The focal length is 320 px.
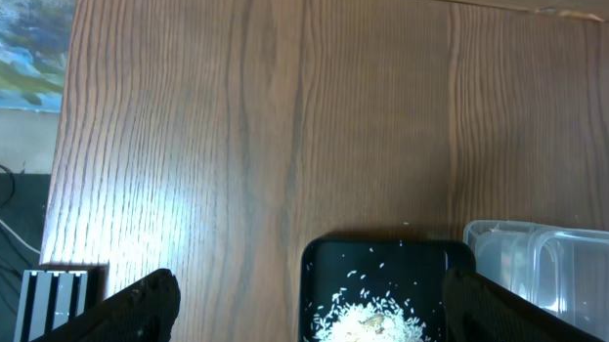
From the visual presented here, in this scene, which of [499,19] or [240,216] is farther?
[499,19]

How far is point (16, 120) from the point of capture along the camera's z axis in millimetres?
1032

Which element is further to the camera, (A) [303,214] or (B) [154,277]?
(A) [303,214]

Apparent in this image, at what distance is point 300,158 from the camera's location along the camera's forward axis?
1.220 feet

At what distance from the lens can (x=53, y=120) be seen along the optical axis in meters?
1.041

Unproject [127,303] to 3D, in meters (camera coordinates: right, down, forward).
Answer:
(-0.041, 0.031, 0.073)

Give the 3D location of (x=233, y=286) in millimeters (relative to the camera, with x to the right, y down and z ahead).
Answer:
(-78, 127, 347)

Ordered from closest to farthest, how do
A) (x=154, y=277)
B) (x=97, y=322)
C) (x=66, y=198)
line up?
(x=97, y=322)
(x=154, y=277)
(x=66, y=198)

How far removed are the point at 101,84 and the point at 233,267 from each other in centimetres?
25.5

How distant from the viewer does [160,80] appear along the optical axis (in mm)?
367

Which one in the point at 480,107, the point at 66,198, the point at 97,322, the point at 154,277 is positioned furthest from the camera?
the point at 480,107

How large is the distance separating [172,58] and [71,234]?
22.3cm

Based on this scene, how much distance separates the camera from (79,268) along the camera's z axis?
1.094 ft

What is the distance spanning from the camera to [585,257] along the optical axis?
15.30 inches

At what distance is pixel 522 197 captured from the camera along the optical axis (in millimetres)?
394

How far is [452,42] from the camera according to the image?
0.411 metres

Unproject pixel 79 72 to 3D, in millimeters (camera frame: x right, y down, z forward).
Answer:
(-254, -111, 359)

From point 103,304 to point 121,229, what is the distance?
0.315 metres

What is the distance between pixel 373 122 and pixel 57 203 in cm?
36.5

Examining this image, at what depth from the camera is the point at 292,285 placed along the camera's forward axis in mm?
353

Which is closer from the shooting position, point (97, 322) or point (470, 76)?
point (97, 322)

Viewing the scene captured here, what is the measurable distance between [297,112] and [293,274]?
0.186m

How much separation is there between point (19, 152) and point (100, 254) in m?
0.994
